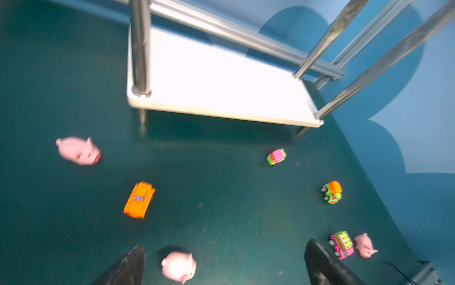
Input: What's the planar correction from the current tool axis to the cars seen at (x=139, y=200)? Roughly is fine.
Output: left: 118 millimetres / down: 63 millimetres
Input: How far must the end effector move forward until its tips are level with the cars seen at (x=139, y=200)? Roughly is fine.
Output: 118 millimetres
